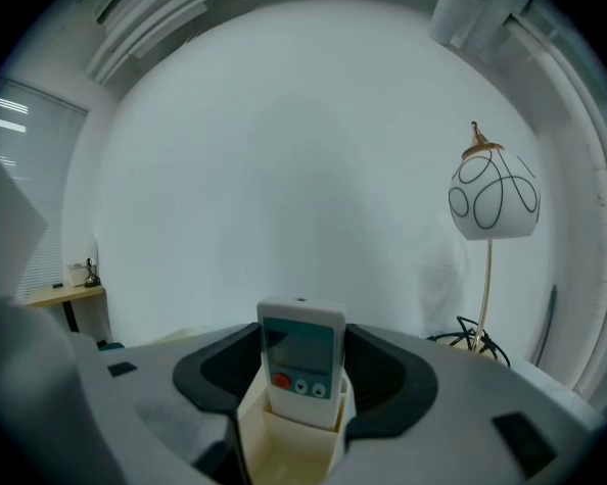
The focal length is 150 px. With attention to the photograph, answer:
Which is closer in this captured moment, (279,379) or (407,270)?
(279,379)

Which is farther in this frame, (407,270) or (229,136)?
(229,136)

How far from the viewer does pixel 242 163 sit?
380 millimetres

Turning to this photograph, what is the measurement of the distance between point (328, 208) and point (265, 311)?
0.30 meters

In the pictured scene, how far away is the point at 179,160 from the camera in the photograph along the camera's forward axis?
1.384 feet

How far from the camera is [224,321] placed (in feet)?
1.30

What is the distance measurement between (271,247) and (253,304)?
6.29 inches

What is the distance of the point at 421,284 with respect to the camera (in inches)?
12.24

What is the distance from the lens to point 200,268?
406mm

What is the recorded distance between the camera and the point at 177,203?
422 millimetres

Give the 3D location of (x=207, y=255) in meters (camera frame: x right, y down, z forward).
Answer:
(-0.273, 0.037, 0.401)

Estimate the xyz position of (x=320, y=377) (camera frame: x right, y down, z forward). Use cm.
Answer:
(1.0, 8.1, 7.5)

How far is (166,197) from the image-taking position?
0.43 metres

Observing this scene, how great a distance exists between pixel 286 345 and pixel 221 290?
0.39 metres

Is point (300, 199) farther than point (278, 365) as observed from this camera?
Yes

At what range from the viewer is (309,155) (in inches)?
13.83

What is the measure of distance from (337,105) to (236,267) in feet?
1.69

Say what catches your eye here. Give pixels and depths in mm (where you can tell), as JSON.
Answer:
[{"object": "cream holder", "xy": [283, 444]}, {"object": "white remote control", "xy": [301, 359], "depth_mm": 79}]
